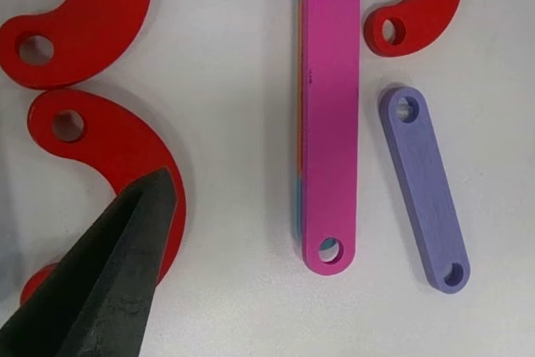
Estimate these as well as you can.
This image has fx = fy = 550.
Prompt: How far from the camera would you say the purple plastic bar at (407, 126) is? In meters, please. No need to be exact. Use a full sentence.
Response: Relative to the camera, the purple plastic bar at (407, 126) sits at a depth of 0.21 m.

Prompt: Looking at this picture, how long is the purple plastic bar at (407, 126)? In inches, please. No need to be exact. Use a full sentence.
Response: The true length of the purple plastic bar at (407, 126), not its pixel size, is 3 in.

